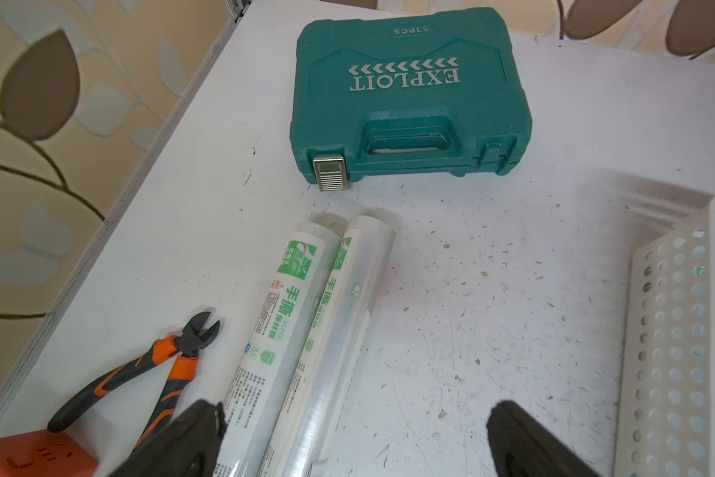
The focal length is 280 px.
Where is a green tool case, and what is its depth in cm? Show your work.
Position in the image: (407, 93)
Edge pixels: (292, 107), (524, 91)
Size in pixels = sqrt((524 - 292)^2 + (107 - 91)^2) = 233 px
True size ≈ 23.8 cm
Distance = focal length * true size / size in pixels = 280 * 23.8 / 233 = 28.6 cm
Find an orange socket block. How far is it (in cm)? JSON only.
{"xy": [24, 467], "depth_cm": 21.3}
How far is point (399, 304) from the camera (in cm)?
28.4
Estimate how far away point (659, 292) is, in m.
0.237
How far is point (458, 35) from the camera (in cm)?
32.0
